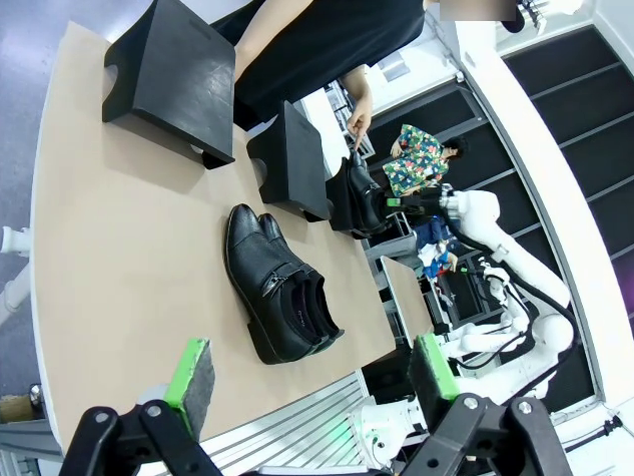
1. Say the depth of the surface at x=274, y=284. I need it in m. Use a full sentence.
Along the camera's viewing axis, the surface at x=274, y=284 is 0.522 m out.
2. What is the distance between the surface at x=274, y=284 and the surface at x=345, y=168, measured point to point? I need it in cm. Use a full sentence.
The distance from the surface at x=274, y=284 to the surface at x=345, y=168 is 73.5 cm.
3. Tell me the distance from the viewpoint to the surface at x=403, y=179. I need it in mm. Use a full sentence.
The camera sees the surface at x=403, y=179 at a depth of 3411 mm.
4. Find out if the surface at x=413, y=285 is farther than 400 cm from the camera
no
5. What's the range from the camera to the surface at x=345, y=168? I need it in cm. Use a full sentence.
From the viewpoint of this photo, the surface at x=345, y=168 is 117.8 cm away.
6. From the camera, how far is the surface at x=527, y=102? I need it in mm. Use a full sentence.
Relative to the camera, the surface at x=527, y=102 sits at a depth of 3805 mm.
